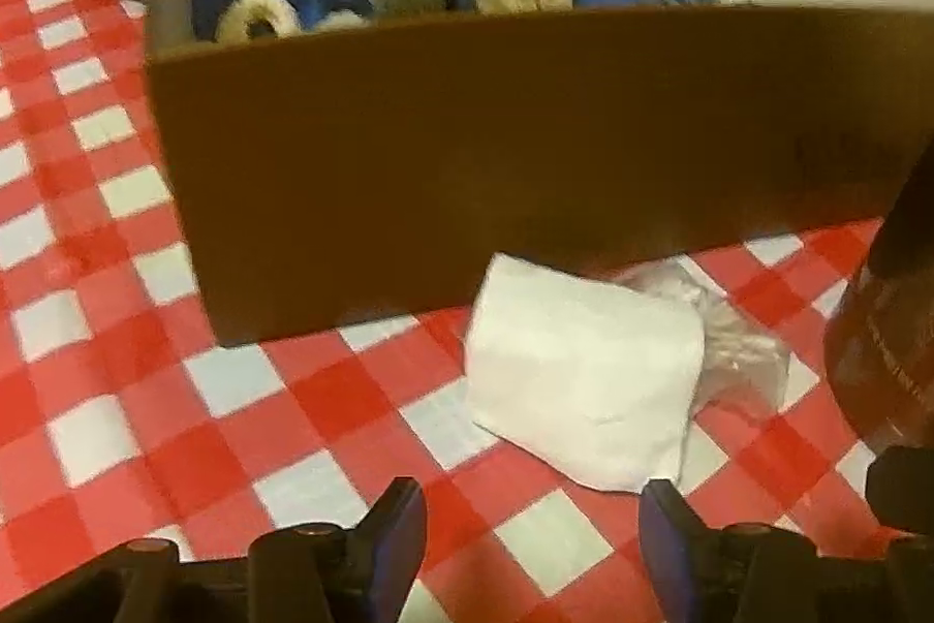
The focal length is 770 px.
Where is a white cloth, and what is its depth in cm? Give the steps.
Location: (582, 373)
Edge pixels: (464, 350), (691, 408)
Size in pixels = sqrt((691 - 464)^2 + (408 - 350)^2) = 234 px
Real size: about 7.4 cm
Depth = focal length * real size / size in pixels = 770 * 7.4 / 234 = 24.4 cm
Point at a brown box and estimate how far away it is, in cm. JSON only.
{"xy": [346, 177], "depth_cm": 21.6}
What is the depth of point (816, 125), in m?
0.275
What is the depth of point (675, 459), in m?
0.243
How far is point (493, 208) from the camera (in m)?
0.250
